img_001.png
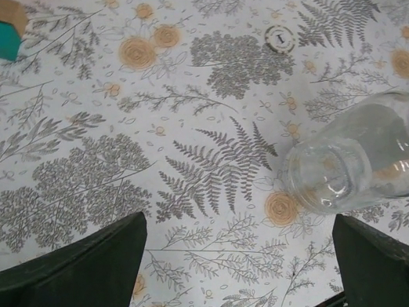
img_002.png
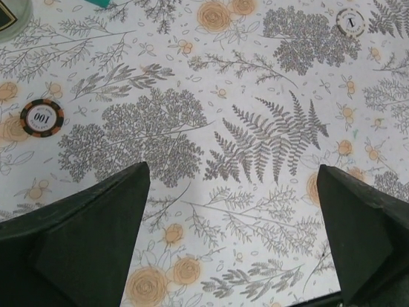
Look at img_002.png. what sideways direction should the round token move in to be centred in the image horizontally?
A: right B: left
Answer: B
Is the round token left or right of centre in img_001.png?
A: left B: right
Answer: B
